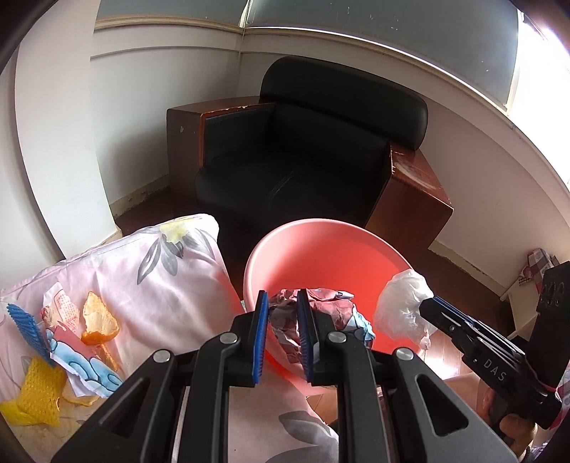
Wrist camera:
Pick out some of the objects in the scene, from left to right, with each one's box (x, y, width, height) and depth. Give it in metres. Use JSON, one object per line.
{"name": "black leather armchair", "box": [167, 56, 261, 203], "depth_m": 0.853}
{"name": "pink plastic basin", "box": [243, 219, 175, 134], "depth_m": 0.319}

